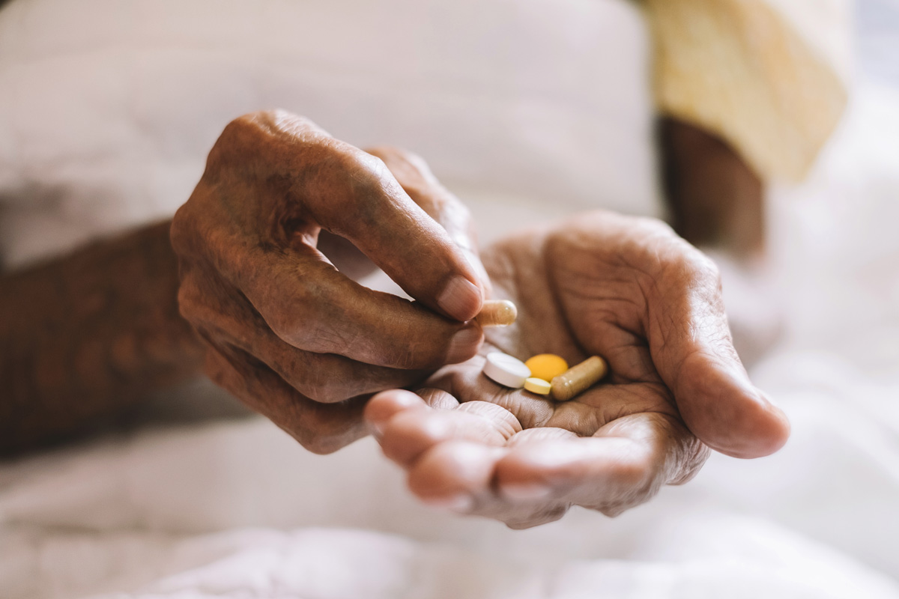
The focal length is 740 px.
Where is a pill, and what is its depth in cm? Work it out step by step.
Location: (578, 378)
Opposite edges: (553, 395), (605, 361)
Size in the image = sqrt((605 - 553)^2 + (395 - 361)^2) = 62 px
Actual size ≈ 1.9 cm
Distance = focal length * actual size / size in the image = 740 * 1.9 / 62 = 22.7 cm
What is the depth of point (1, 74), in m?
0.29
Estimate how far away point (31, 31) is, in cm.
30.1
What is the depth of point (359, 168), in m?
0.20
